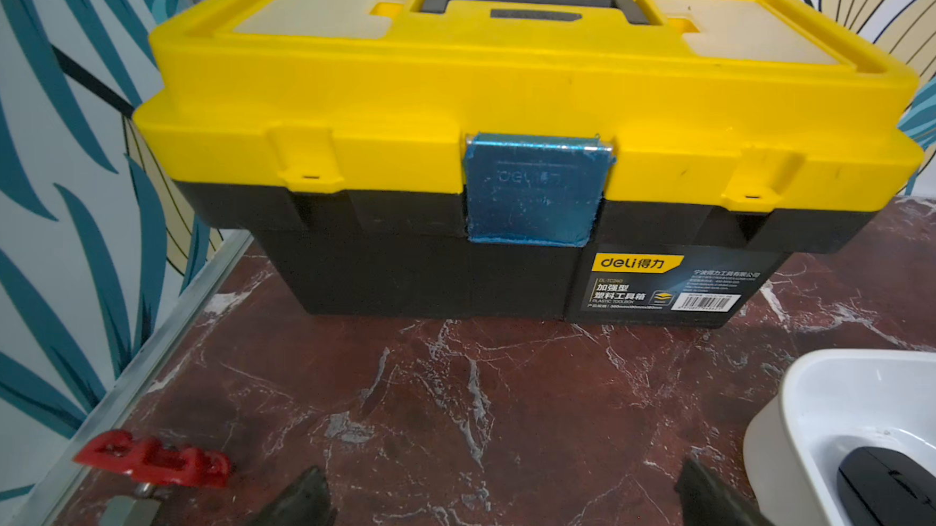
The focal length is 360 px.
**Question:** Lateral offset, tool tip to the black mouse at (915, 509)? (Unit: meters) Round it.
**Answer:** right 0.22 meters

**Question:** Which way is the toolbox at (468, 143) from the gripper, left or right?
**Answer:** left

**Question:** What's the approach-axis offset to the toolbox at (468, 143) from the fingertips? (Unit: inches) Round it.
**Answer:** roughly 4 inches

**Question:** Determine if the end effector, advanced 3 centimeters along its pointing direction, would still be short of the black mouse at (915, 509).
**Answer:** yes

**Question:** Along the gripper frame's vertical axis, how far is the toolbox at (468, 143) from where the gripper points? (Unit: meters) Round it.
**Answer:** up 0.07 meters

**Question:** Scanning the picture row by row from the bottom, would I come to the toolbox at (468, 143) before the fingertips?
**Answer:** no

